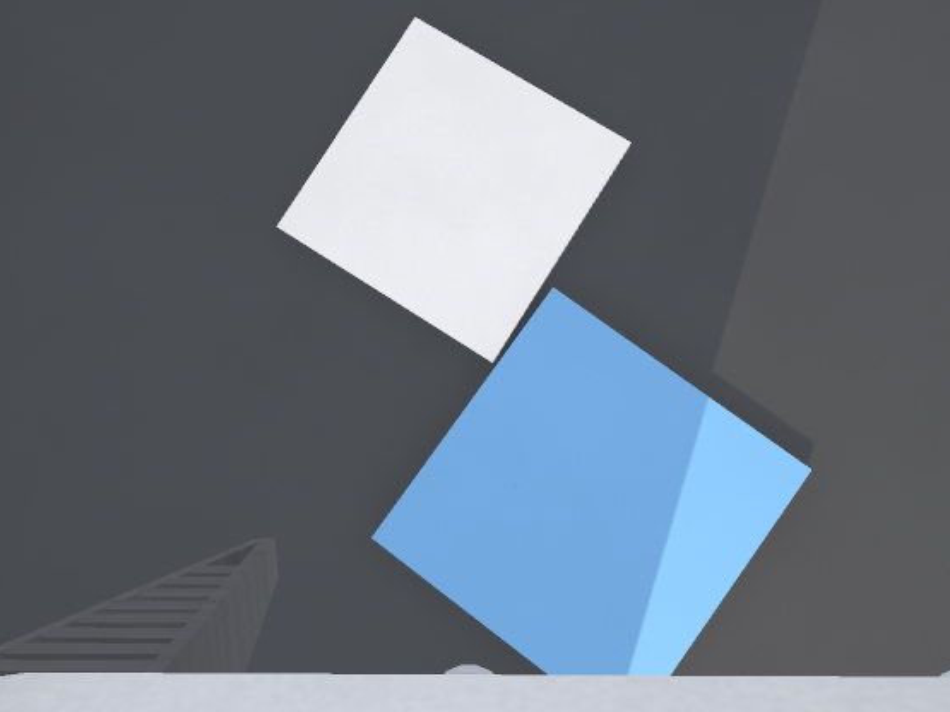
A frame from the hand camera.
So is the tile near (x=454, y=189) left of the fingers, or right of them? Left, as far as I can tell.
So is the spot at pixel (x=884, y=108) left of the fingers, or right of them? Right, as far as I can tell.
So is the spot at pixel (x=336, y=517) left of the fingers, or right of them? Left, as far as I can tell.
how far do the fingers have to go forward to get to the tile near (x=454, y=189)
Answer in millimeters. Around 127 millimeters forward.
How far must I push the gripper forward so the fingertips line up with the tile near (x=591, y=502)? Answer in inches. About 3.7 inches, forward only.
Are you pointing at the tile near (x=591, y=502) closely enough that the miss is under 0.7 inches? No.
